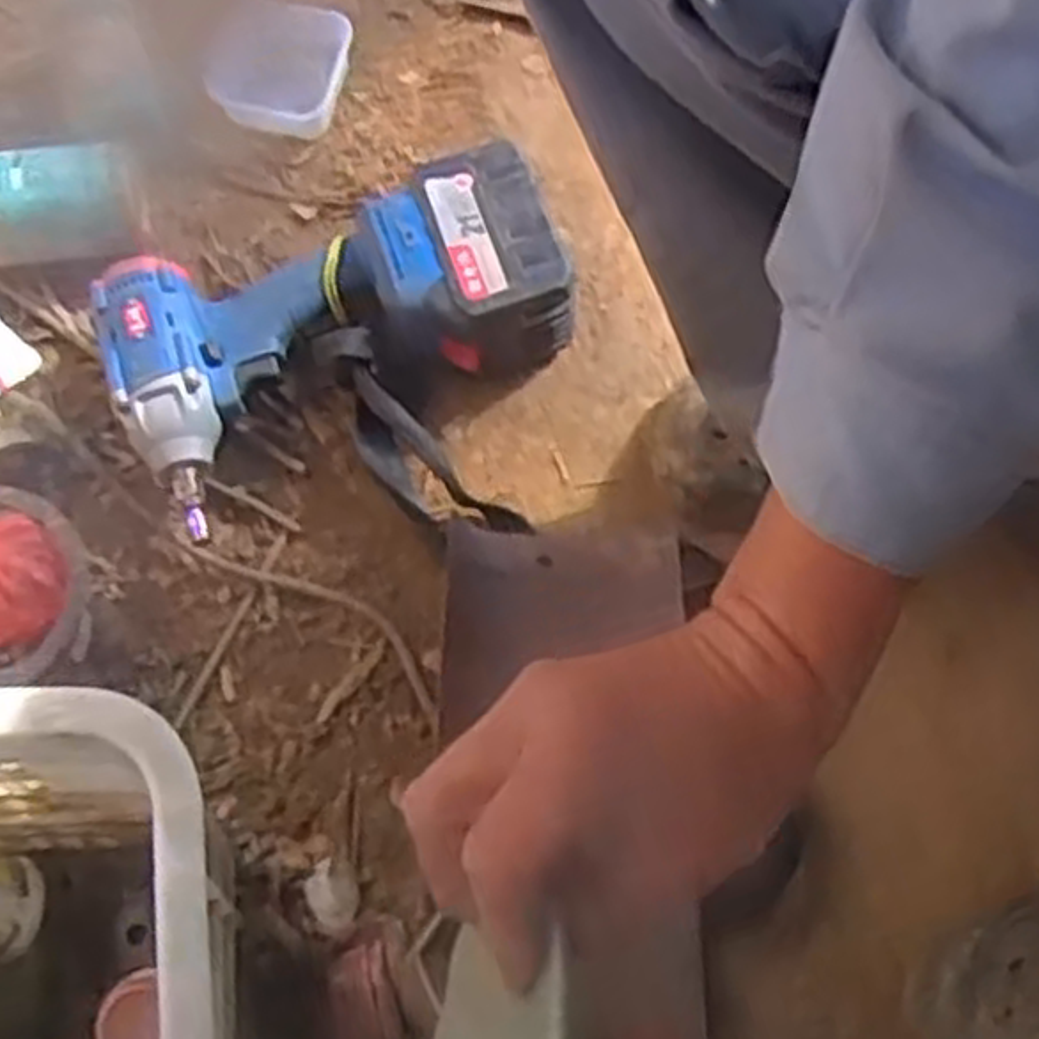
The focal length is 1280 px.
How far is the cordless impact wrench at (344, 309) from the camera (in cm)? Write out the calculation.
Edges: (123, 425), (576, 279)
Actual size across the line of sight ≈ 27.3 cm
Size in the image = √((576 − 123)² + (425 − 279)²) = 476 px
Depth = focal length × actual size ÷ size in the image = 1280 × 27.3 ÷ 476 = 73.4 cm
